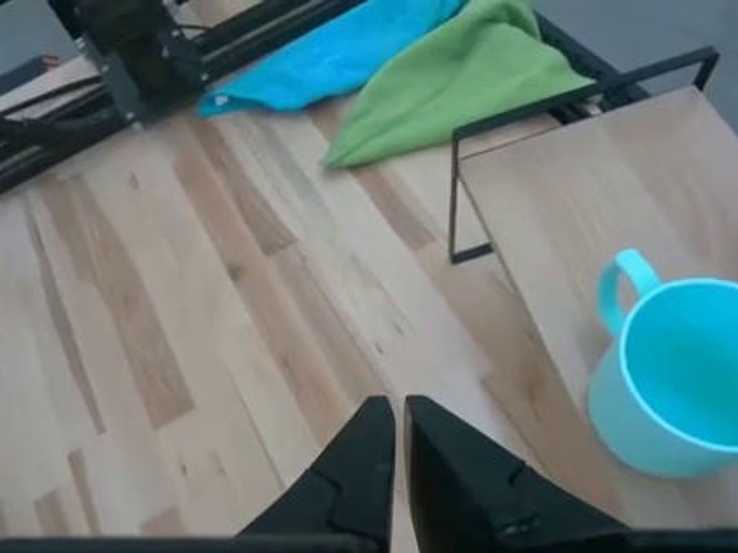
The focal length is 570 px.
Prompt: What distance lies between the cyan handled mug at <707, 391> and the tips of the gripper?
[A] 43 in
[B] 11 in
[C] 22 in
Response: [B] 11 in

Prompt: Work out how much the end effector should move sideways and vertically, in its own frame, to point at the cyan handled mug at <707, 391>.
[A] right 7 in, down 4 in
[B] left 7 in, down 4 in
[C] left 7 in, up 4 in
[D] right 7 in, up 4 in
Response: [A] right 7 in, down 4 in

